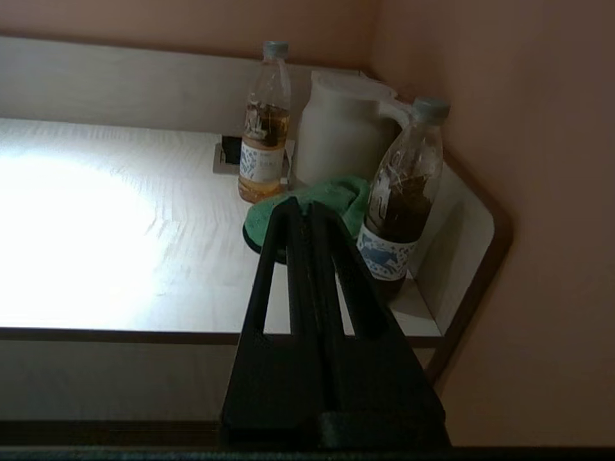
The distance between the camera and point x=79, y=166 comes out to 651 mm.
The range from the camera to point x=111, y=169 is 659 mm.
The estimated depth of point x=521, y=26 from the camera is 397 mm.
distance from point x=486, y=198 to point x=409, y=317 is roughly 159 mm
Going straight from point x=111, y=169 to point x=446, y=286 covers 540 mm.
From the lens, point x=409, y=317 is about 486 mm away.
